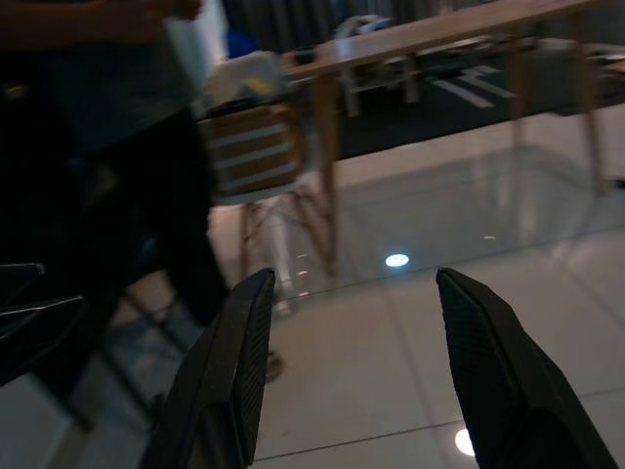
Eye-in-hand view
- For this image, is the camera closer to the spot at (159, 54) or not, when compared with the spot at (563, 402)? Answer in JSON.
- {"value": false}
- Compute the depth of the spot at (245, 298) in camera coordinates. (in inches) Answer in JSON.
- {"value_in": 4}
- Quick one: the spot at (189, 99) or the spot at (573, 400), which is farther out from the camera? Answer in JSON.
- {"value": "spot at (189, 99)"}
- Does the camera see the spot at (36, 327) from a shorter distance than the spot at (249, 366)? Answer in JSON.
- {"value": false}
